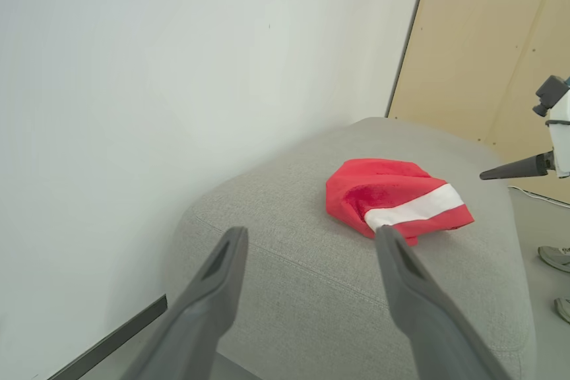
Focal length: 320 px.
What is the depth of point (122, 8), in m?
0.404
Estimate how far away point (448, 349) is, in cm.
7.1
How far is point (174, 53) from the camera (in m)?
0.499
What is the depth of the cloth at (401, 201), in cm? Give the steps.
Physical span ≈ 20.9 cm
Edge pixels: (325, 189), (470, 213)
Apparent span = sqrt((470 - 325)^2 + (213 - 189)^2) = 147 px
Depth = focal length * physical span / apparent span = 320 * 20.9 / 147 = 45.5 cm
